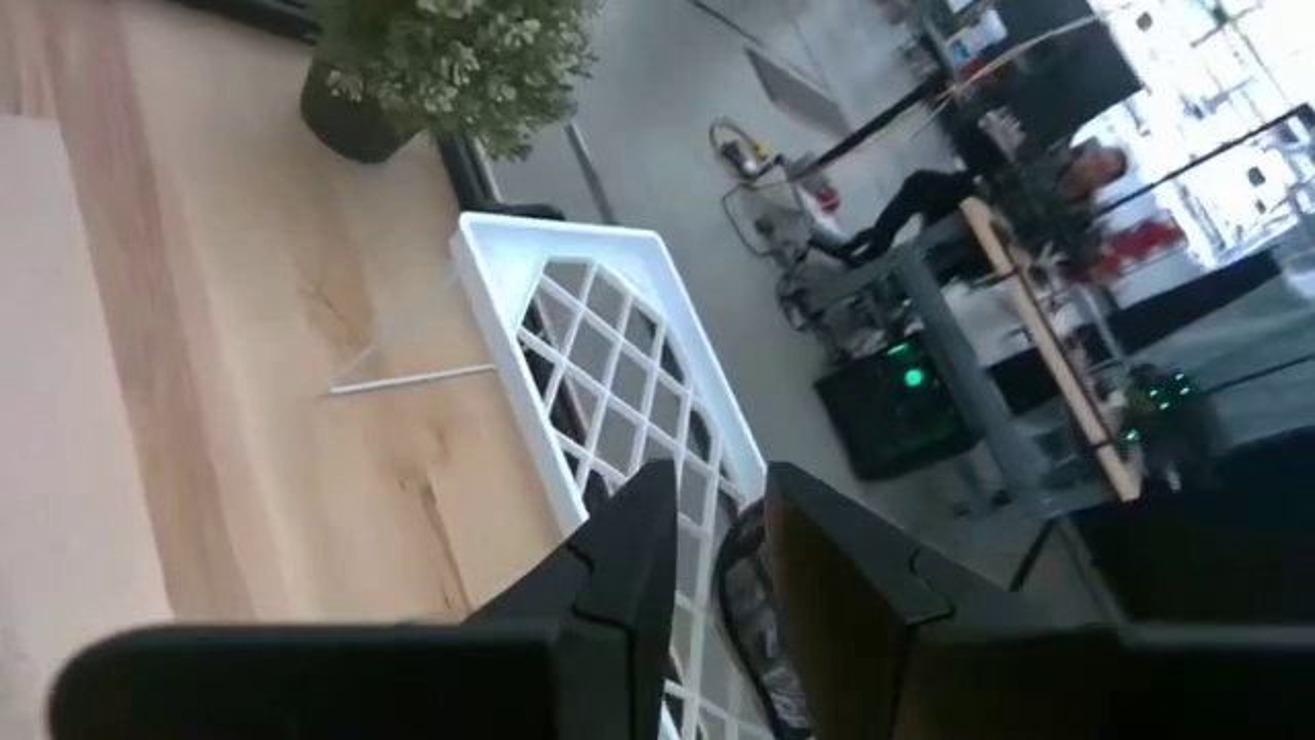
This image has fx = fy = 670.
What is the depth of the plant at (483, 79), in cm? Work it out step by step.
Real size ≈ 13.3 cm
Edges: (329, 79), (580, 79)
Apparent size = 580 - 329 = 251 px
Depth = focal length × real size / apparent size = 670 × 13.3 / 251 = 35.5 cm
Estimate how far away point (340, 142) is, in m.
0.43
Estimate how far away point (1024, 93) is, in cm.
284.7
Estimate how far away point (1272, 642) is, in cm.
3.6
